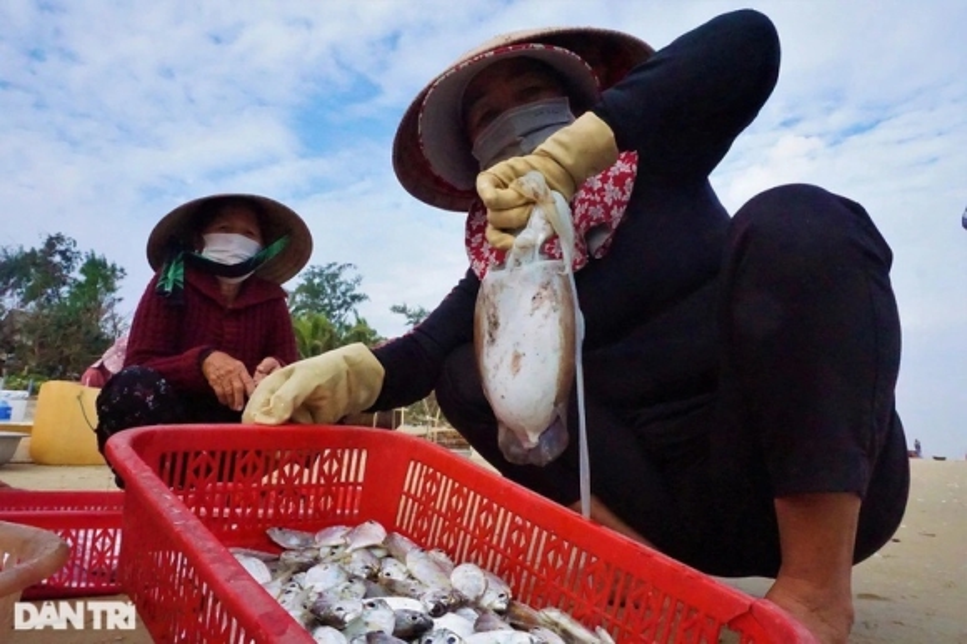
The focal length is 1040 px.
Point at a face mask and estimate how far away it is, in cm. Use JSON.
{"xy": [521, 130], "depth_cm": 148.6}
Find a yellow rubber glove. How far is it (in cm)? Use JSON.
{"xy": [317, 387], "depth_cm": 152.2}
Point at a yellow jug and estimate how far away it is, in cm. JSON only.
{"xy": [65, 426], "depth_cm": 397.0}
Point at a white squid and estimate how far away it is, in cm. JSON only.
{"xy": [531, 332], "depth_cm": 118.9}
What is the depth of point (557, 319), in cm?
118.2
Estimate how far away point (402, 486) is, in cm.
152.8
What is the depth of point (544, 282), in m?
1.187
